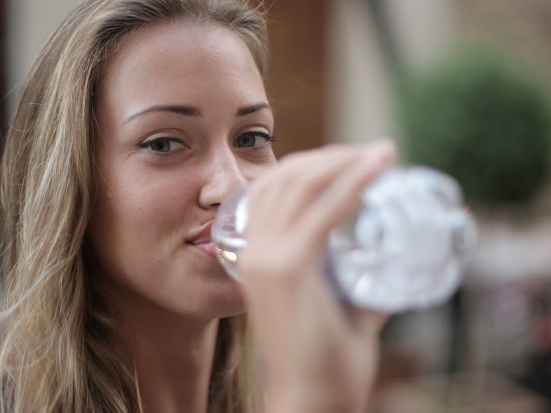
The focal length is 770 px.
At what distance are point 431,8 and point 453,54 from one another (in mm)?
2079

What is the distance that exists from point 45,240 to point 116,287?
0.15 meters

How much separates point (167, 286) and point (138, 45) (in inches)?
16.6

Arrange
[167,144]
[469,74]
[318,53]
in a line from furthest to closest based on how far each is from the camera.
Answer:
[318,53] → [469,74] → [167,144]

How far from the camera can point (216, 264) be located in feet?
4.00

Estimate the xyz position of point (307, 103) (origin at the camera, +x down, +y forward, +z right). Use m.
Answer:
(-0.96, 7.19, 0.30)

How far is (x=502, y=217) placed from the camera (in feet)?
17.9

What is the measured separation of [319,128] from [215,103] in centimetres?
611

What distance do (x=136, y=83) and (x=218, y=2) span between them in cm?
27

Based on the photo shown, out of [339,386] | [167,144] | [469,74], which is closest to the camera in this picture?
[339,386]

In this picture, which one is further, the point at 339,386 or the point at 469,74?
the point at 469,74

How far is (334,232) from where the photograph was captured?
851mm

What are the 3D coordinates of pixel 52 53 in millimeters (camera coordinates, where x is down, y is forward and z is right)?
(-293, 1457, -425)

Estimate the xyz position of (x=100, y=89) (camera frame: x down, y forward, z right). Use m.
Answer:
(-0.21, 1.35, -0.31)

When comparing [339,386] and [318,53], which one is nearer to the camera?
[339,386]

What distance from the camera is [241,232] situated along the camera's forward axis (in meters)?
1.09

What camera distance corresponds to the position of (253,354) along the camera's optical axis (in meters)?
1.75

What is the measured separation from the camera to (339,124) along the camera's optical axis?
734 cm

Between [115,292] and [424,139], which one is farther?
[424,139]

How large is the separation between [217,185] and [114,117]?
24cm

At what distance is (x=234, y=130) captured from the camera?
1.31m

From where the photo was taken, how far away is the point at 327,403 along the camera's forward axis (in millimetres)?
794

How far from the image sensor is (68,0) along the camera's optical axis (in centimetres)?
558
